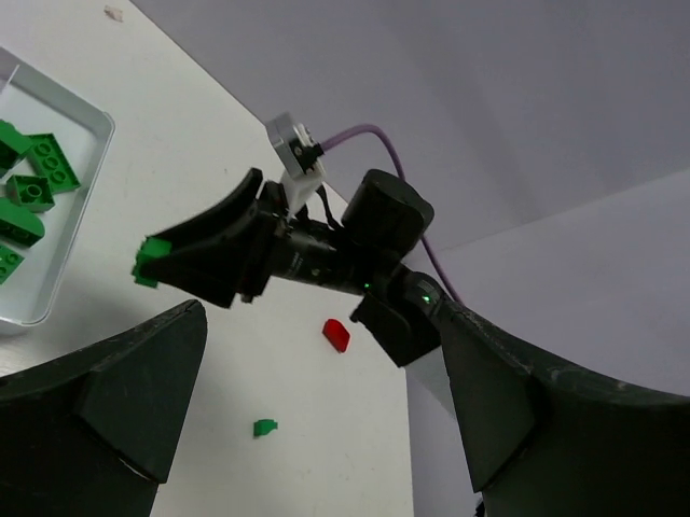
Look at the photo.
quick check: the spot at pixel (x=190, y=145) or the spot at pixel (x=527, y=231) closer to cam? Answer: the spot at pixel (x=190, y=145)
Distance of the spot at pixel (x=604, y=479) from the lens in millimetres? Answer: about 61 millimeters
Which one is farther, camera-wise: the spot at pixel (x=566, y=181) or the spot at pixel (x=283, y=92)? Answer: the spot at pixel (x=566, y=181)
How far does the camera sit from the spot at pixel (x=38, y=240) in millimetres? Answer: about 410 millimeters
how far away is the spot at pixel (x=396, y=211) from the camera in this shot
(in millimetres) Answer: about 356 millimeters
